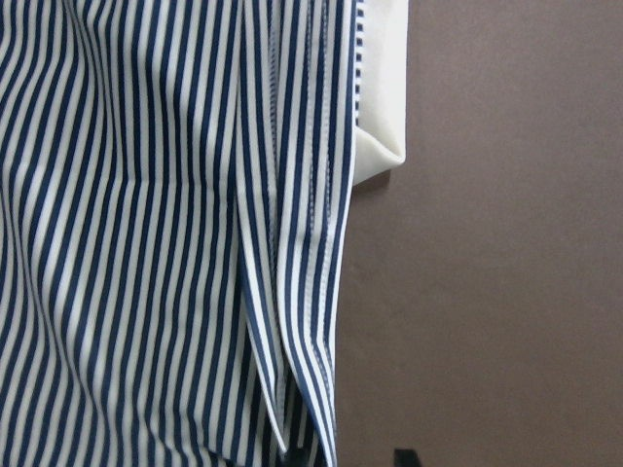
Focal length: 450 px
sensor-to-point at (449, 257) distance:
192 mm
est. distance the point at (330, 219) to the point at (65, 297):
111 mm
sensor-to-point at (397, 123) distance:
188 mm
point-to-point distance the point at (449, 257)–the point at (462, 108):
66 mm
